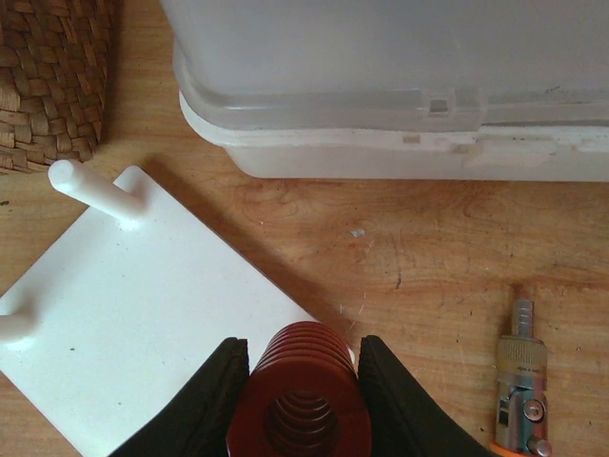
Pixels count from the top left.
### Tell me how far into the scene the spot at column 35, row 397 sits, measured from the camera. (in cm) Use a full sentence.
The z-distance from the camera to the spot at column 35, row 397 is 17.9 cm.

### What's the range from the camera to the spot at column 284, row 157? (in cm) Use a full sentence.
From where the picture was taken, the spot at column 284, row 157 is about 17.3 cm away.

### Checking: how far is the spot at column 554, row 317 from my camera right now? (in cm) Use a full sentence.
The distance between the lens and the spot at column 554, row 317 is 19.9 cm.

